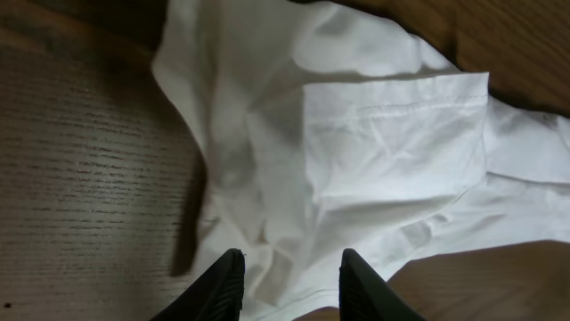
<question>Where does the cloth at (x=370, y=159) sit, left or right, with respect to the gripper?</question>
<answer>right</answer>
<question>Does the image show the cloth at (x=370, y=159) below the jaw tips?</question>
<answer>no</answer>
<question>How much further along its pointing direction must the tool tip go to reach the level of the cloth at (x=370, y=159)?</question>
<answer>about 10 cm</answer>
